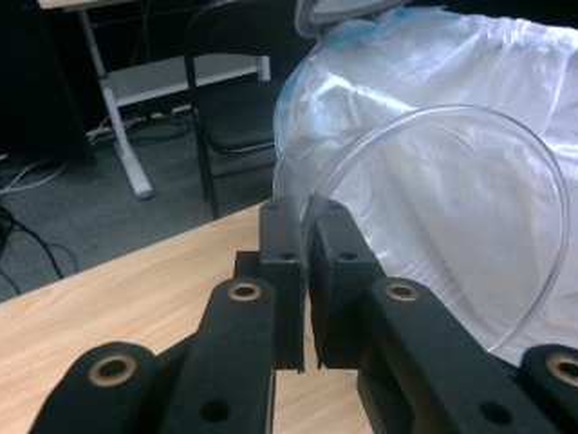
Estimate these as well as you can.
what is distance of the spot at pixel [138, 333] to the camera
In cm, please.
roughly 37.7 cm
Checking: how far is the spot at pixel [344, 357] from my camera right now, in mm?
roughly 84 mm
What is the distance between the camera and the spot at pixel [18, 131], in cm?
roughly 153.8 cm
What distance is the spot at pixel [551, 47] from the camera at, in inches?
roughly 11.3 in
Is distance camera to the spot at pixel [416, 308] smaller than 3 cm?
no
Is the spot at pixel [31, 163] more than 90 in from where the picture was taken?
no
